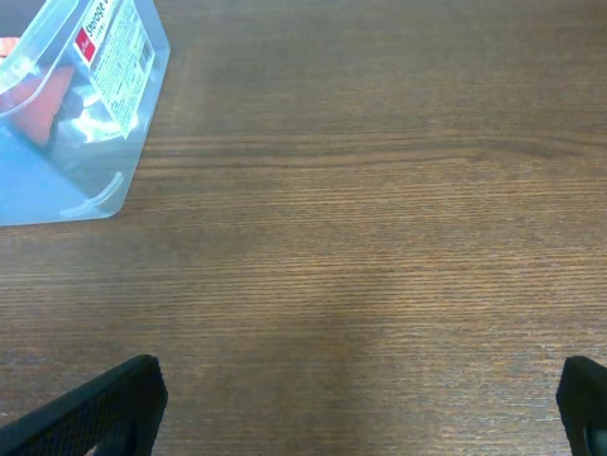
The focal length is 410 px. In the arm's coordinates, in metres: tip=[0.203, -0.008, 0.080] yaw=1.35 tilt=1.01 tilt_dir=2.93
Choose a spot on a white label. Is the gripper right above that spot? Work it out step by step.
White label: at (118, 51)
Going straight down, the gripper lands at: (364, 431)
Error right in the picture: about -0.142 m
Error up in the picture: about 0.190 m
Picture right, in the arm's axes = (cos(yaw), sin(yaw)) = (cos(1.35), sin(1.35)) = (0.219, 0.976)
Picture up, in the arm's axes = (-sin(yaw), cos(yaw)) = (-0.976, 0.219)
Move = error right * picture right + error up * picture up = -0.142 * (0.219, 0.976) + 0.190 * (-0.976, 0.219) = (-0.217, -0.097) m
Goal = tip + move = (0.203, -0.008) + (-0.217, -0.097) = (-0.014, -0.105) m
Length of the move = sqrt((-0.217)^2 + (-0.097)^2) = 0.238 m
Lined up (within 0.02 m)? 0.238 >= 0.02, so no
